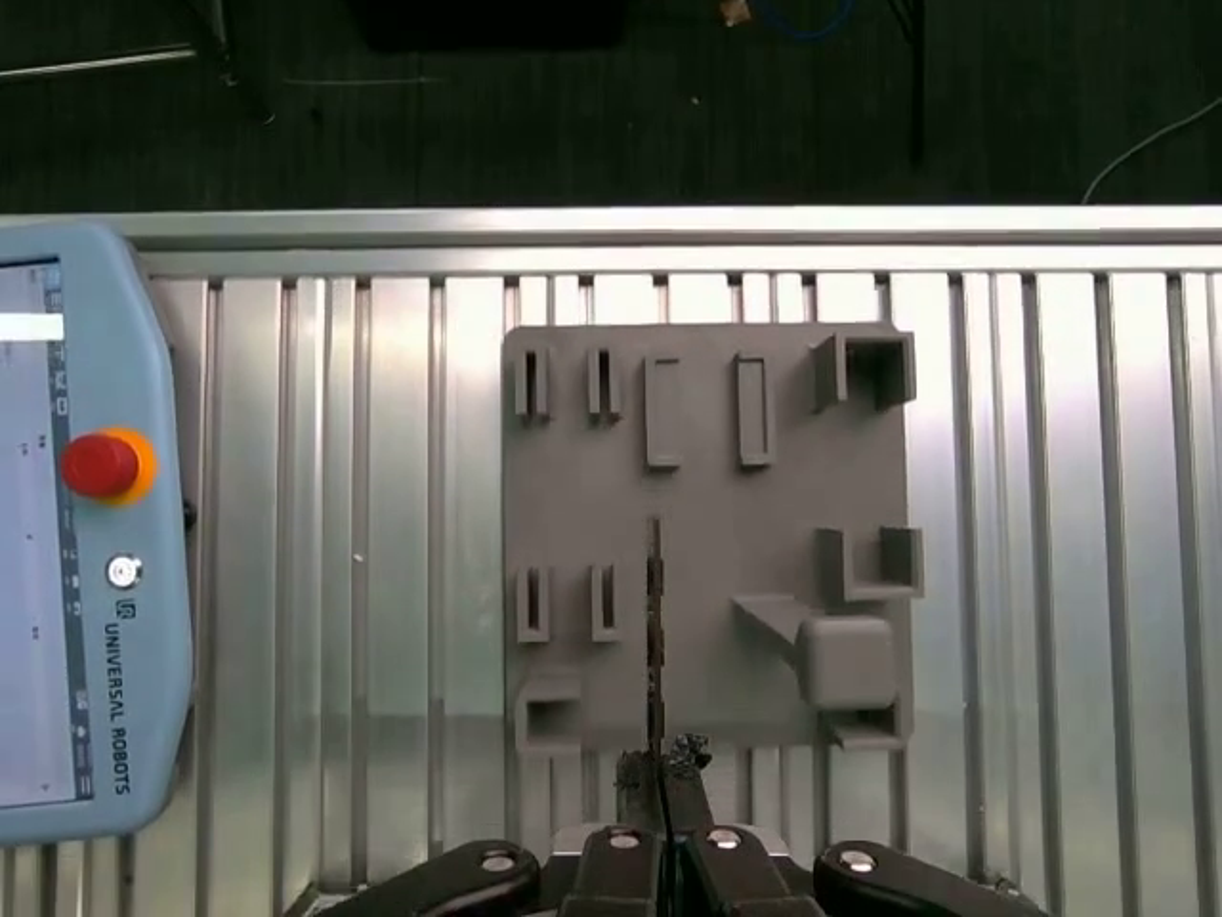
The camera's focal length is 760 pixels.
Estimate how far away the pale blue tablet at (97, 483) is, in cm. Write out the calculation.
Real span ≈ 28.8 cm
Endpoints: (97, 228), (97, 835)
Span in pixels = 835 − 228 = 607 px
Depth = focal length × real span / span in pixels = 760 × 28.8 / 607 = 36.1 cm
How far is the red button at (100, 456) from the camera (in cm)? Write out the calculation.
Real span ≈ 2.8 cm
Endpoints: (100, 434), (100, 497)
Span in pixels = 497 − 434 = 63 px
Depth = focal length × real span / span in pixels = 760 × 2.8 / 63 = 33.8 cm
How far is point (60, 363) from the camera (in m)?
0.362
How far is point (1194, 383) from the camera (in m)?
0.402
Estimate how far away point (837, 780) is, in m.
0.389
